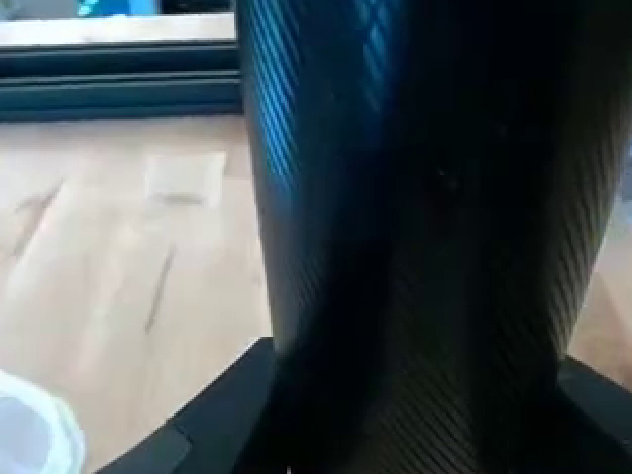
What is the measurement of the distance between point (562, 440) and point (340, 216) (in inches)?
1.75

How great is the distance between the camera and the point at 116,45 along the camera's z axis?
1.528 feet

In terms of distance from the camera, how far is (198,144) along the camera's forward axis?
397 millimetres

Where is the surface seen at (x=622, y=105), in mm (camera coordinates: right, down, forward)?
(26, -11, 55)

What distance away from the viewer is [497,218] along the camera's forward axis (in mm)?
58

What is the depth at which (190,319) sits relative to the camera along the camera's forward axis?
11.04 inches

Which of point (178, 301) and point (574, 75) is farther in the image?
point (178, 301)

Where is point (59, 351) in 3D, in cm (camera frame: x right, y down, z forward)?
(-10.5, 4.7, 26.9)

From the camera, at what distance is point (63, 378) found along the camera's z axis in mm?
259

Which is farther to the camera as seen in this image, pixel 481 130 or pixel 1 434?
pixel 1 434

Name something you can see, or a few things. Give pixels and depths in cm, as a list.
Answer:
- black flashlight (433, 188): 5.7 cm

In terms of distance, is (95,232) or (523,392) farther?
(95,232)

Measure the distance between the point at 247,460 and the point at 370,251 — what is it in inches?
1.10

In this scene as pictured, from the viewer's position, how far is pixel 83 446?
232 mm

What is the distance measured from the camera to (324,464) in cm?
8.6

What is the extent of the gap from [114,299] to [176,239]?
0.047 metres

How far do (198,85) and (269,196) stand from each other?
0.369 meters

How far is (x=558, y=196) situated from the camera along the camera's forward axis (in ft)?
0.190
